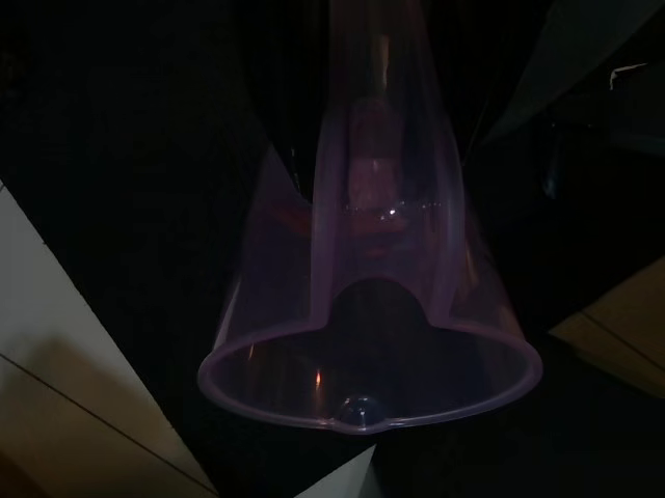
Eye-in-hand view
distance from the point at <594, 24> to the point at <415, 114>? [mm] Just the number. 31
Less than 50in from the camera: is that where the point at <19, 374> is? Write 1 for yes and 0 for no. 1
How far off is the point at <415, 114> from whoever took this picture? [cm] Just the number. 7.7
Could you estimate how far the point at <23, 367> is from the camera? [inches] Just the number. 25.7
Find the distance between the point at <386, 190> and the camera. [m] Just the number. 0.081
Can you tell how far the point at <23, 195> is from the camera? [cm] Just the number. 62.7
